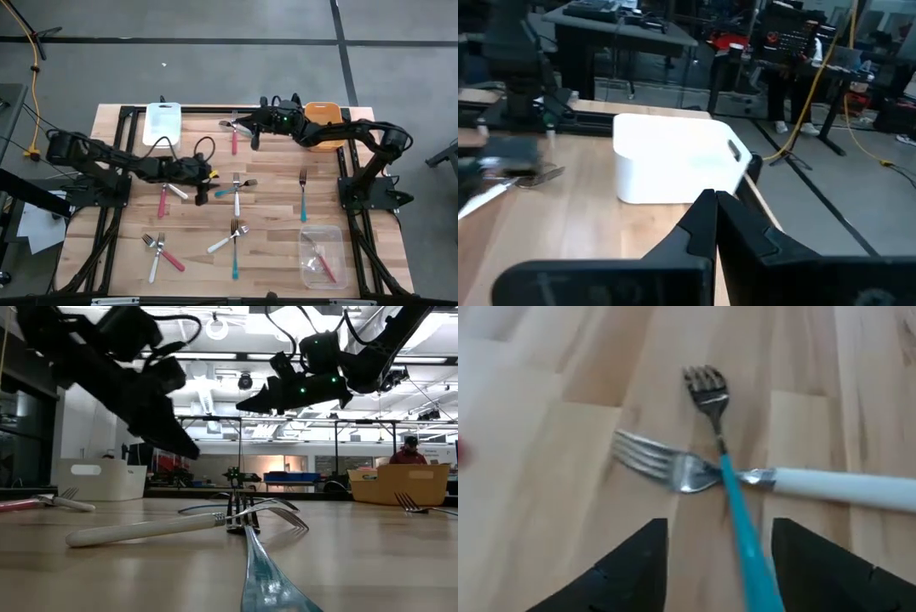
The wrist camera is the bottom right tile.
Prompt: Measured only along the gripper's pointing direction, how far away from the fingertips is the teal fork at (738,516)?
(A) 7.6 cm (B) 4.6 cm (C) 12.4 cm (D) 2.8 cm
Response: A

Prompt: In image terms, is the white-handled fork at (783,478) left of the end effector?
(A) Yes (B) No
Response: B

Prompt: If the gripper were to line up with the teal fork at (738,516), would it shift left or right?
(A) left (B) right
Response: B

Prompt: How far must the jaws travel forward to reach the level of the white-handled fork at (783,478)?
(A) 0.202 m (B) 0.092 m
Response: B

